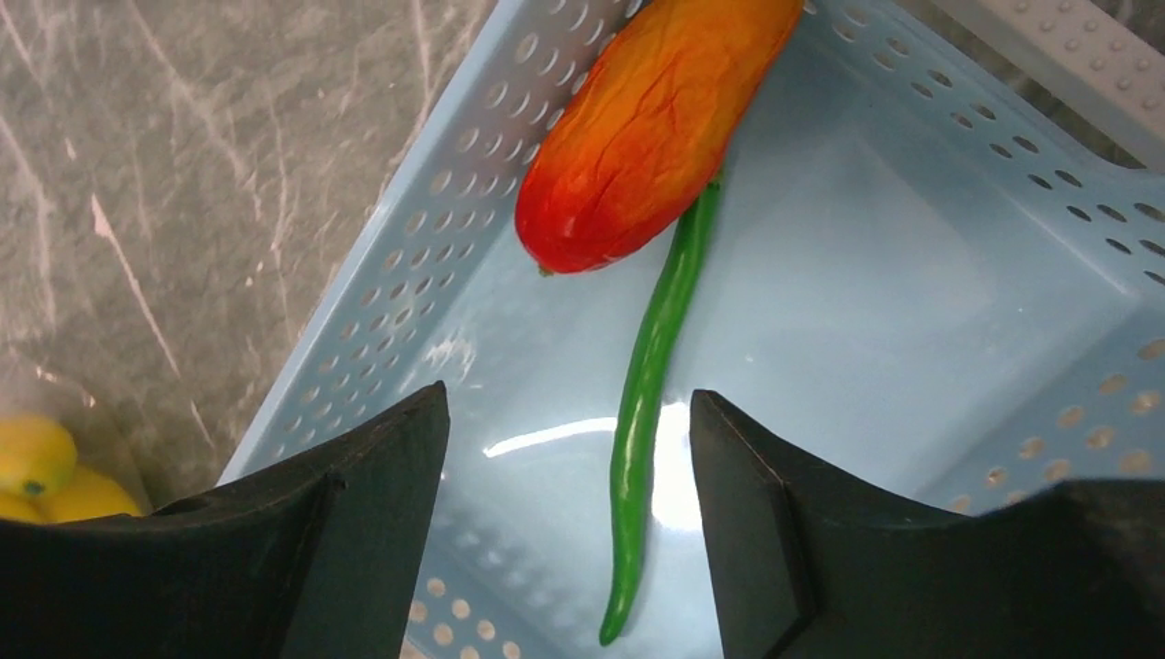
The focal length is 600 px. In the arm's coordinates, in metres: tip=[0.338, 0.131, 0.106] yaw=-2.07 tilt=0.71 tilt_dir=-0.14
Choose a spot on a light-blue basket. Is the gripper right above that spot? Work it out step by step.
Light-blue basket: pixel (414, 275)
Spot straight below the gripper: (642, 330)
Offset right in the picture ≈ -0.072 m
Offset up in the picture ≈ 0.023 m
Picture right, in the arm's axes = (cos(yaw), sin(yaw)) = (cos(-2.07), sin(-2.07)) = (-0.479, -0.878)
Picture up, in the arm's axes = (-sin(yaw), cos(yaw)) = (0.878, -0.479)
Move = offset right * picture right + offset up * picture up = -0.072 * (-0.479, -0.878) + 0.023 * (0.878, -0.479) = (0.055, 0.052) m
New position = tip + move = (0.338, 0.131) + (0.055, 0.052) = (0.393, 0.183) m
Distance to move = sqrt(0.055^2 + 0.052^2) = 0.076 m
Lined up (within 0.02 m)? 0.076 >= 0.02, so no
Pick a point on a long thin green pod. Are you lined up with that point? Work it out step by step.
Long thin green pod: pixel (646, 413)
Spot straight below the gripper: (642, 330)
Offset right in the picture ≈ 0.002 m
Offset up in the picture ≈ -0.033 m
Picture right, in the arm's axes = (cos(yaw), sin(yaw)) = (cos(-2.07), sin(-2.07)) = (-0.479, -0.878)
Picture up, in the arm's axes = (-sin(yaw), cos(yaw)) = (0.878, -0.479)
Move = offset right * picture right + offset up * picture up = 0.002 * (-0.479, -0.878) + (-0.033) * (0.878, -0.479) = (-0.030, 0.014) m
New position = tip + move = (0.338, 0.131) + (-0.030, 0.014) = (0.308, 0.145) m
Distance to move = sqrt((-0.030)^2 + 0.014^2) = 0.033 m
Lined up (within 0.02 m)? 0.033 >= 0.02, so no
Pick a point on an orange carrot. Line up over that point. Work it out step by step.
Orange carrot: pixel (646, 124)
Spot straight below the gripper: (642, 330)
Offset right in the picture ≈ 0.009 m
Offset up in the picture ≈ 0.070 m
Picture right, in the arm's axes = (cos(yaw), sin(yaw)) = (cos(-2.07), sin(-2.07)) = (-0.479, -0.878)
Picture up, in the arm's axes = (-sin(yaw), cos(yaw)) = (0.878, -0.479)
Move = offset right * picture right + offset up * picture up = 0.009 * (-0.479, -0.878) + 0.070 * (0.878, -0.479) = (0.057, -0.041) m
New position = tip + move = (0.338, 0.131) + (0.057, -0.041) = (0.395, 0.090) m
Distance to move = sqrt(0.057^2 + (-0.041)^2) = 0.070 m
Lined up before moving (within 0.02 m)? 0.070 >= 0.02, so no
